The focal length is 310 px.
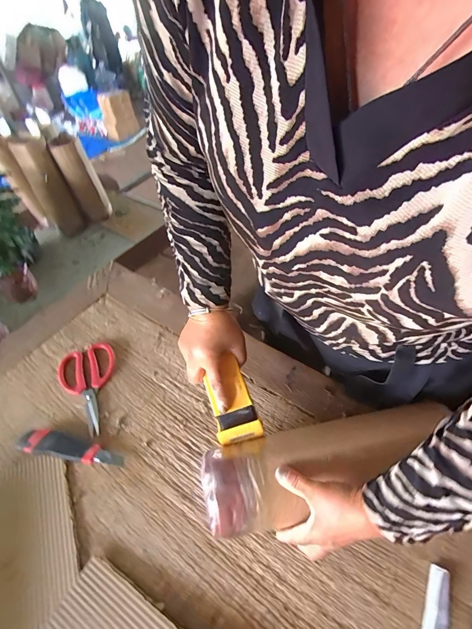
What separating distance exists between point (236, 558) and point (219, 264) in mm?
403

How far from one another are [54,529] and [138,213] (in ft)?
3.809

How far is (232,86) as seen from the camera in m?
0.186

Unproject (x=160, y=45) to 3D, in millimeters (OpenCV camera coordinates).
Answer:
(-56, -201, 235)

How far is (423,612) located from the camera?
1.274ft

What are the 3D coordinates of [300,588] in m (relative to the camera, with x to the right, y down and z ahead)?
(0.084, 0.358, 0.411)

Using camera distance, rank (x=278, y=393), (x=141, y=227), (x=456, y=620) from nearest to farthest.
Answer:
(x=456, y=620) → (x=278, y=393) → (x=141, y=227)

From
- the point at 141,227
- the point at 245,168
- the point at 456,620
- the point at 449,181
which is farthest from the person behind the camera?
the point at 141,227

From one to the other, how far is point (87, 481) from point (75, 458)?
1.66 inches

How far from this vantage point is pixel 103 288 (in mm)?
779

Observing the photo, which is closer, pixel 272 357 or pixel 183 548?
pixel 183 548

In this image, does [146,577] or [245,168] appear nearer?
[245,168]

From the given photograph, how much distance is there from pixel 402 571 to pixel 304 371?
312 mm

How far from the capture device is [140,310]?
2.383 feet

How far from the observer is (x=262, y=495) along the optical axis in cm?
39.3

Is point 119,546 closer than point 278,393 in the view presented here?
Yes

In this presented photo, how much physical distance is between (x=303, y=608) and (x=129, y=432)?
352 mm

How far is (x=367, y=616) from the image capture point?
0.394 m

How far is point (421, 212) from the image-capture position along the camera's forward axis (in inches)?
6.11

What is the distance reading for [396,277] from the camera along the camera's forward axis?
18.5 cm

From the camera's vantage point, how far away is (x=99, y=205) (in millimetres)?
1304

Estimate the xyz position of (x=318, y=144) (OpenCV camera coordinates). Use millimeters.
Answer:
(45, -93, 172)

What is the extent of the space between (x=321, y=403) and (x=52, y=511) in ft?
1.543
